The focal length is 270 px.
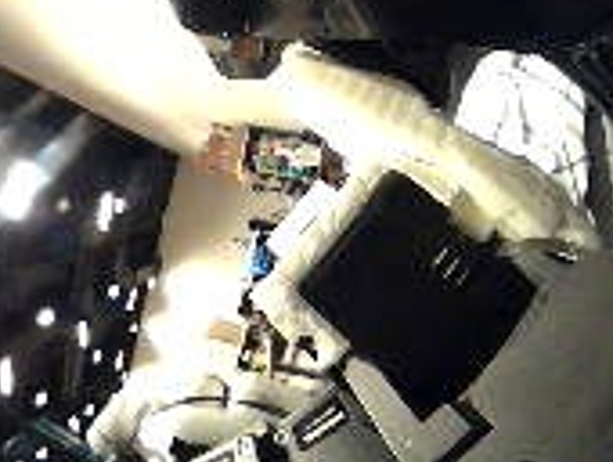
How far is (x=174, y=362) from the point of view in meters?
5.686

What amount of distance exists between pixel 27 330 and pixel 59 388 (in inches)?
67.46

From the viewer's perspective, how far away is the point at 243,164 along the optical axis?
100.37 inches

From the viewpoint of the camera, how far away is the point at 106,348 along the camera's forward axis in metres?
4.691

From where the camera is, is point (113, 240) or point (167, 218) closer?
point (113, 240)

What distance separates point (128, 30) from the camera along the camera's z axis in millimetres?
976

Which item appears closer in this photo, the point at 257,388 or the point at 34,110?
the point at 257,388

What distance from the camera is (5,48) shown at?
0.940 metres

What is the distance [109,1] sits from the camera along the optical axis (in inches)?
29.32

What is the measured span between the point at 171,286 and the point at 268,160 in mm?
5267

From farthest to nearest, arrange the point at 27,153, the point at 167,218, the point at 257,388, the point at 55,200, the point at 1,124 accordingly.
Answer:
the point at 167,218, the point at 55,200, the point at 27,153, the point at 1,124, the point at 257,388

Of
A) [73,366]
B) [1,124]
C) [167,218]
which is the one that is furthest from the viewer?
[167,218]

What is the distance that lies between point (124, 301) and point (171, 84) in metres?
5.137

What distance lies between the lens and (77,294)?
351.5 centimetres

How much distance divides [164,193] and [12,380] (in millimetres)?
4852

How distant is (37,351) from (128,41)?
15.326ft

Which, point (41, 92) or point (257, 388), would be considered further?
point (41, 92)

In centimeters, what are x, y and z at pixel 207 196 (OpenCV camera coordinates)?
(-220.7, -73.9, 594.8)

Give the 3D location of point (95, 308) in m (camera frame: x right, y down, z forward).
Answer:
(-3.680, 1.659, 4.077)

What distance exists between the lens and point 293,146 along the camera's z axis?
161.9 centimetres

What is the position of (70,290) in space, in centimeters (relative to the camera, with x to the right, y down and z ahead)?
(-361.4, 118.8, 335.7)

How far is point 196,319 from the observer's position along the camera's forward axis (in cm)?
576.3

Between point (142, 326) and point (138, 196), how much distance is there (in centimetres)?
325.4
